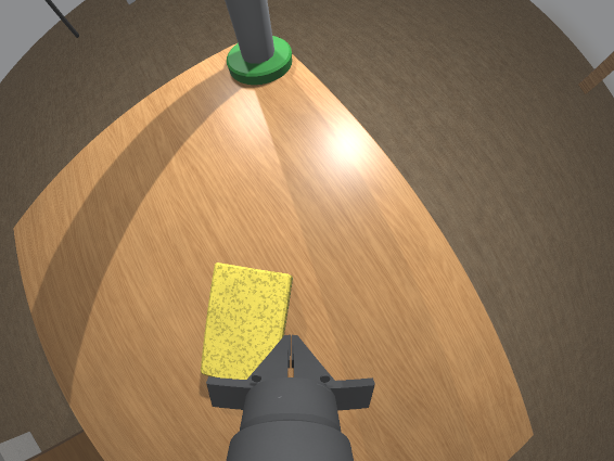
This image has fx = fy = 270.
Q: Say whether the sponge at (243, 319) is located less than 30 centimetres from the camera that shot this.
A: Yep
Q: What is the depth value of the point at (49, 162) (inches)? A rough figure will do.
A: I'd say 47 inches.
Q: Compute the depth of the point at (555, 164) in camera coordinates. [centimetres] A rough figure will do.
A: I'd estimate 119 centimetres.
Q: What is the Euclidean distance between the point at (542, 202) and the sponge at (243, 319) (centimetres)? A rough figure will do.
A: About 174 centimetres.
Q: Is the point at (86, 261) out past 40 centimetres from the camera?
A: Nope
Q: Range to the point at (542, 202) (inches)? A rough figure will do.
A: The camera is 45 inches from the point at (542, 202).
